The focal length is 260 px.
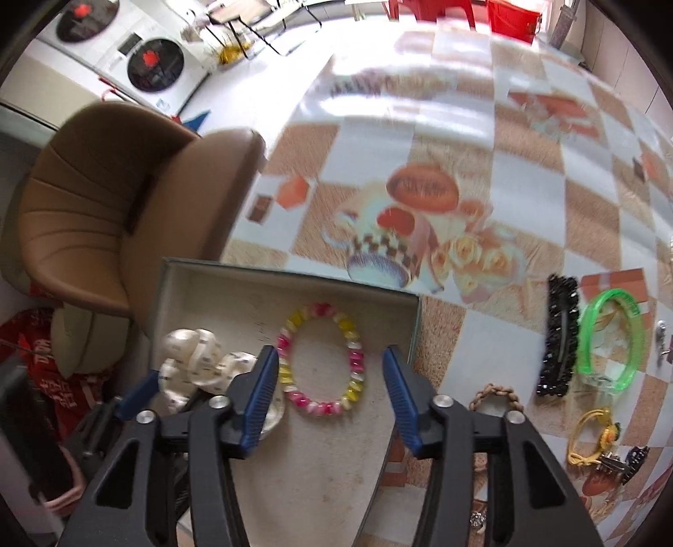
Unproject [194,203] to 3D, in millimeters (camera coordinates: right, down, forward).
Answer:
(-255, -159, 420)

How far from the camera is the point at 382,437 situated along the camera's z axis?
0.465 feet

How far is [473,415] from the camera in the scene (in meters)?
0.070

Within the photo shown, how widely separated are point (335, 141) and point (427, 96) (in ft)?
0.312

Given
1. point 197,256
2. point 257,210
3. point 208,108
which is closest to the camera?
point 257,210

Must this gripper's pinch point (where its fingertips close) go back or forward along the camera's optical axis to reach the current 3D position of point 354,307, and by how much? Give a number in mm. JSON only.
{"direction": "forward", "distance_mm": 27}

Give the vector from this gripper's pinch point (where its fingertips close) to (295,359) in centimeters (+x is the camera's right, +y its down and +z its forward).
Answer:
(-2.4, 1.1, 3.7)

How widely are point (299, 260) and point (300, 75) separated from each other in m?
1.362

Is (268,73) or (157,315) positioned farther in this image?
(268,73)

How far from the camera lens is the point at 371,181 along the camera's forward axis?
17.6cm

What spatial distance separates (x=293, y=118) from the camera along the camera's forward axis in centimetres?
21.3

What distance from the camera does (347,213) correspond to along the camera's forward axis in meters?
0.178

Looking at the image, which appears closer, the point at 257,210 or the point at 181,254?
the point at 257,210

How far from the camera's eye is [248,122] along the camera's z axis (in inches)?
41.66

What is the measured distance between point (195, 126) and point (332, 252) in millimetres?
1676

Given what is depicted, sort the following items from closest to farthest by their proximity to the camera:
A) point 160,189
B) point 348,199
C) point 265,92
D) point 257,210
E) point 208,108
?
point 348,199
point 257,210
point 160,189
point 265,92
point 208,108

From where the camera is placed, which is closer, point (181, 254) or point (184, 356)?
point (184, 356)

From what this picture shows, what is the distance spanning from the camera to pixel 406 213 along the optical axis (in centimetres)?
16.4

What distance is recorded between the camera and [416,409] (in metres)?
0.073

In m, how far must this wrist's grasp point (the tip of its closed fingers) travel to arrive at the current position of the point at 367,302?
0.042

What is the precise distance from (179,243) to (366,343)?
0.414 meters

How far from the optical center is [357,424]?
14.8 cm

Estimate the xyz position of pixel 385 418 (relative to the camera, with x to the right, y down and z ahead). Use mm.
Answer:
(34, 81, 144)

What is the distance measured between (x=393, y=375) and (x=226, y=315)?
5.65 inches

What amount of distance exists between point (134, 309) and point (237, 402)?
0.550 m

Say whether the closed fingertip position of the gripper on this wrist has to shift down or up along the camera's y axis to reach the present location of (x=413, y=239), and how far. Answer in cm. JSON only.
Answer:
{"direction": "up", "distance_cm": 6.8}

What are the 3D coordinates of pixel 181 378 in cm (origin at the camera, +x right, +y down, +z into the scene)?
(-10.4, 6.4, 15.2)
